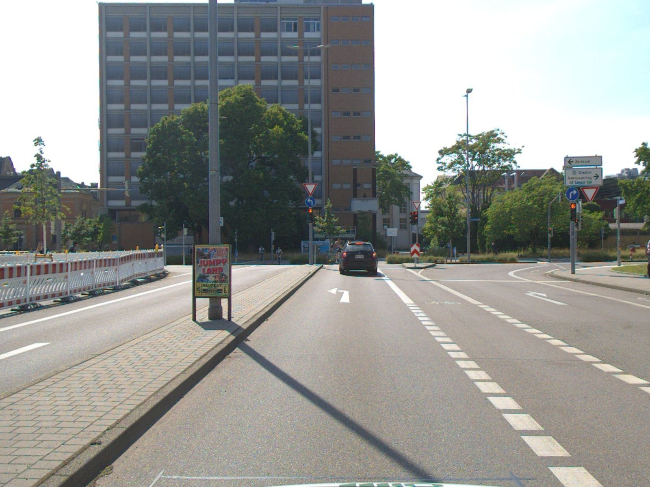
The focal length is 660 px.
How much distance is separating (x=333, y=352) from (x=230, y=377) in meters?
2.11

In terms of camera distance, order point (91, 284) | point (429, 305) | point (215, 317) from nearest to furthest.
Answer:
point (215, 317) < point (429, 305) < point (91, 284)

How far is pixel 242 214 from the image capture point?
7547cm

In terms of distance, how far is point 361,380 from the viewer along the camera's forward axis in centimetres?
736

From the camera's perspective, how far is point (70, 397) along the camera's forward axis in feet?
19.1

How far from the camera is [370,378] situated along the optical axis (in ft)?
24.1

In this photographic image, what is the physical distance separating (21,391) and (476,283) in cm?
2001

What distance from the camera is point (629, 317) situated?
1364cm

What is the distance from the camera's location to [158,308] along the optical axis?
1512cm

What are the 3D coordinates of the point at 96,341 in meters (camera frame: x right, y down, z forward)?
(-3.43, 1.41, 10.06)

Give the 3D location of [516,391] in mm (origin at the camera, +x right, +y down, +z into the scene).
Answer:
(2024, 1488, 6858)

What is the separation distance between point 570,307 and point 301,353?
9.05 meters

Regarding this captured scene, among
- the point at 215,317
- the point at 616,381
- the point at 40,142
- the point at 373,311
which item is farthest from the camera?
the point at 40,142

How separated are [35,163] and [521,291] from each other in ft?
68.8

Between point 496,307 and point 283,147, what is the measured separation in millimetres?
64081

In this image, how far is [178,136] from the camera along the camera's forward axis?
75.5 meters

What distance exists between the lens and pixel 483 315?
13751 millimetres

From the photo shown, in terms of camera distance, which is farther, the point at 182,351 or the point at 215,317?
the point at 215,317

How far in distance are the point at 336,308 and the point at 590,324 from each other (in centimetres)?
547

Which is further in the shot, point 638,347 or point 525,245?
point 525,245

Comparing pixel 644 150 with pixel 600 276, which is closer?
pixel 600 276

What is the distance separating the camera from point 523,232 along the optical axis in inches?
2582

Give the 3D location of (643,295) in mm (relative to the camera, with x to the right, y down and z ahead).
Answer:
(9423, 1461, 19000)
